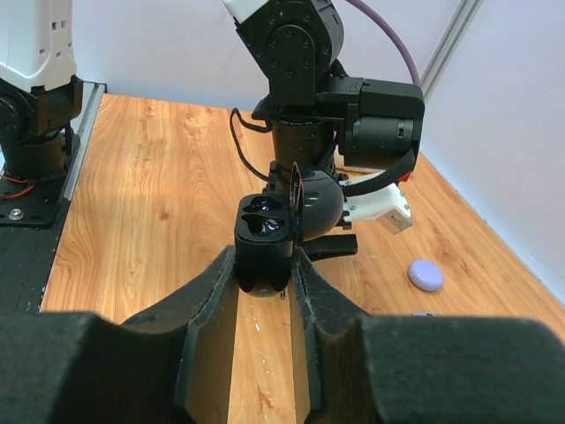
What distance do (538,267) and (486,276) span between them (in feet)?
0.448

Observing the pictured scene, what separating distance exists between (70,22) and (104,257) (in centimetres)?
24.8

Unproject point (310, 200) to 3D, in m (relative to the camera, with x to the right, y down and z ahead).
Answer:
(0.010, -0.003, 0.113)

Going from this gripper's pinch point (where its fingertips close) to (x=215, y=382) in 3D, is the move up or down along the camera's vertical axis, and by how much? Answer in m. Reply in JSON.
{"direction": "down", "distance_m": 0.025}

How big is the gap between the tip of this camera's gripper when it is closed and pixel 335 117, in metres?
0.166

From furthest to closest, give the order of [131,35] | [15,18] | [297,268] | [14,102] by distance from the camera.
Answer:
1. [131,35]
2. [14,102]
3. [15,18]
4. [297,268]

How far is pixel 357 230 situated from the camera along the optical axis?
0.546m

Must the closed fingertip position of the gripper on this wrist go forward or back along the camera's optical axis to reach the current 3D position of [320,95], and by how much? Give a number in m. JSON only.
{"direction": "forward", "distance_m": 0.117}

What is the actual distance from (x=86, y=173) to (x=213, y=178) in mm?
180

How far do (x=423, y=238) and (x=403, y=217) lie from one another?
252mm

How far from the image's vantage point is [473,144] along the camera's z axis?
2.402 ft

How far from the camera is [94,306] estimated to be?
0.343 meters

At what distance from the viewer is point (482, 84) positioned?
2.338 feet

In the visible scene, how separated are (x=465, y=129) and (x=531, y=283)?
354 millimetres

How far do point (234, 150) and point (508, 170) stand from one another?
52.5cm

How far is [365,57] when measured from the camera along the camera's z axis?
777mm

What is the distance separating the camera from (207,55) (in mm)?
693

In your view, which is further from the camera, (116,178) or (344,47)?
(344,47)

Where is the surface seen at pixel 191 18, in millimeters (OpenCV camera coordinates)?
(-168, -361, 643)

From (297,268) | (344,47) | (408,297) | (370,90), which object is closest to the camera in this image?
(297,268)

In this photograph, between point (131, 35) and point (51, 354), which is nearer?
point (51, 354)

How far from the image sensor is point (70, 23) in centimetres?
34.4

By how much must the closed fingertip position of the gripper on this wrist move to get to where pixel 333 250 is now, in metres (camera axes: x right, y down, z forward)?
(0.060, 0.022, 0.199)

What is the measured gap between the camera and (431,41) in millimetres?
789

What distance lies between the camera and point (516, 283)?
1.800 ft

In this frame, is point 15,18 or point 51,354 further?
point 15,18

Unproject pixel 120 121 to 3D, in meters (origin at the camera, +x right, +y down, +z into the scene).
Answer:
(-0.283, -0.157, 0.607)
